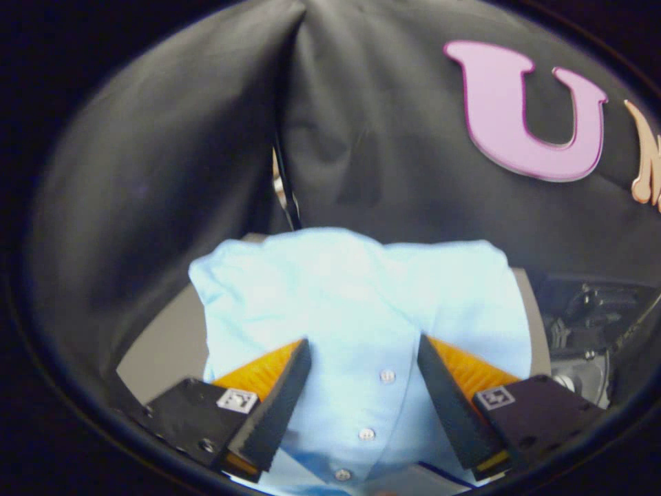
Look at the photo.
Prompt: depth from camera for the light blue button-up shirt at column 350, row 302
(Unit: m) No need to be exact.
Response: approx. 0.18 m

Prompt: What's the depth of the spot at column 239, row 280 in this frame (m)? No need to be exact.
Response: approx. 0.21 m

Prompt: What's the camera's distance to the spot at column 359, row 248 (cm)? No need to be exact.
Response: approx. 23 cm

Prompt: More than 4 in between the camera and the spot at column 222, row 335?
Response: yes

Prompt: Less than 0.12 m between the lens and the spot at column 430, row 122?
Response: no

